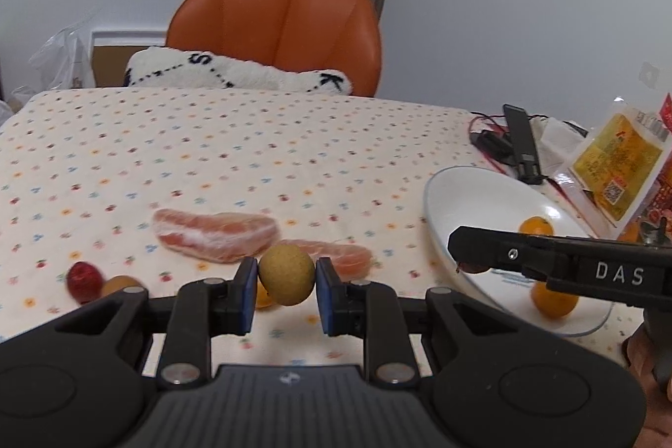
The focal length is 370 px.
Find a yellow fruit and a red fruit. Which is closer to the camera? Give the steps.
Yellow fruit: at (285, 266), depth ≈ 14.7 cm
Red fruit: at (83, 280), depth ≈ 18.2 cm
Depths: 14.7 < 18.2
Closer to the camera: yellow fruit
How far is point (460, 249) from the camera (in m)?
0.152
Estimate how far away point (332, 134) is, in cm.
42.7
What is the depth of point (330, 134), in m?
0.422
